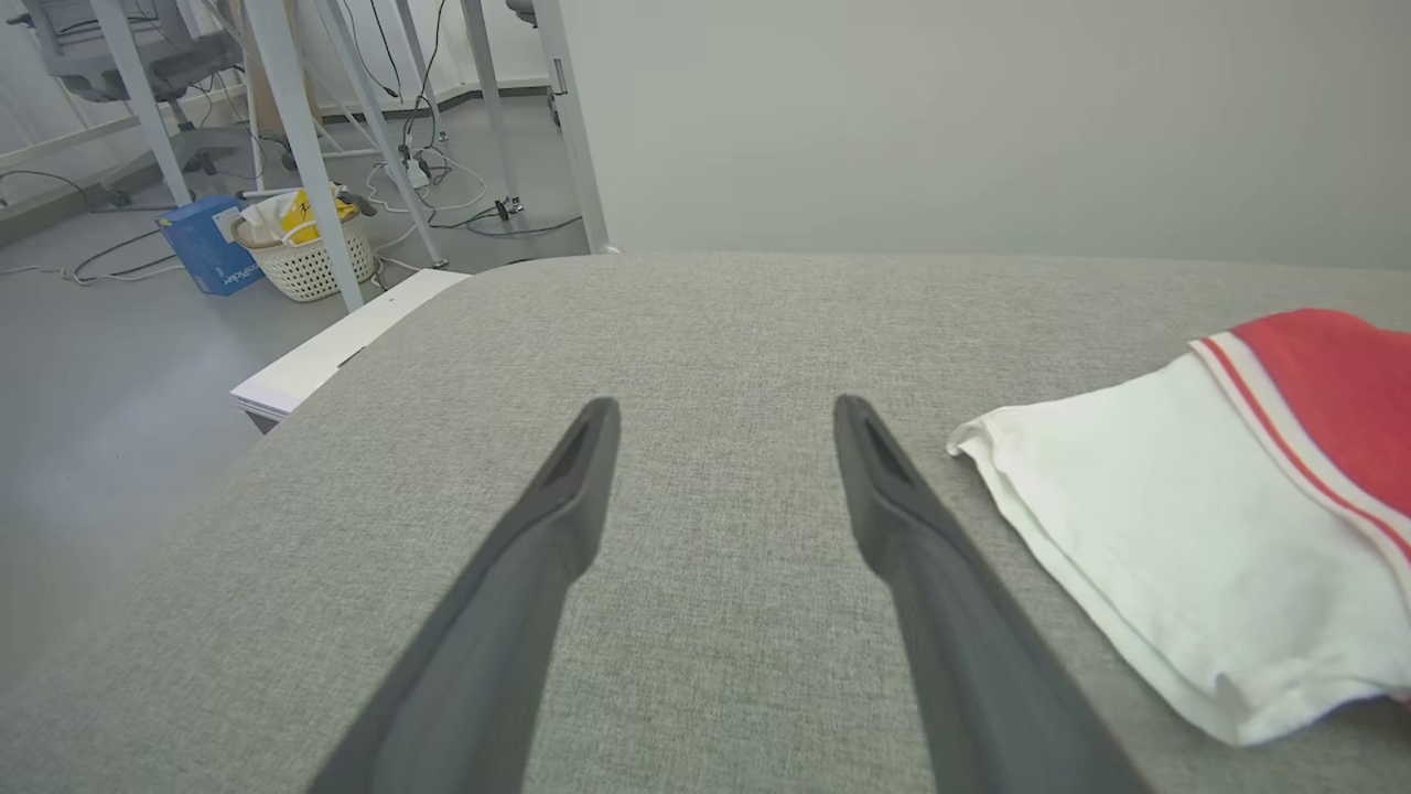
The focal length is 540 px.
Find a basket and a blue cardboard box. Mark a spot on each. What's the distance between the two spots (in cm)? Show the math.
Basket: pixel (295, 268), depth ≈ 112.9 cm
Blue cardboard box: pixel (223, 268), depth ≈ 122.7 cm
Difference across the image ≈ 26.0 cm
Depth difference = 122.7 − 112.9 = 9.8 cm
Straight-line distance = √(difference across the image² + depth difference²) = √(26.0² + 9.8²) = 27.8 cm
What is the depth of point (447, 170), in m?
1.914
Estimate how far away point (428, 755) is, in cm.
5.0
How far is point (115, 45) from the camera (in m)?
1.040
